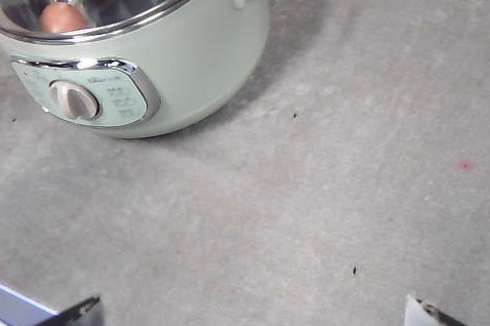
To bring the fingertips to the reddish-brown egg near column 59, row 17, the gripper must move 7.1 inches left, 3.6 inches up and 13.3 inches forward.
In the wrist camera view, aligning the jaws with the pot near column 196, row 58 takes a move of 2.1 inches left and 2.3 inches up.
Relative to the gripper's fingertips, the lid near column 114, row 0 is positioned 5.8 inches left, 4.3 inches up and 15.4 inches forward.
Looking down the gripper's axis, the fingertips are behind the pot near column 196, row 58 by 10.8 inches.
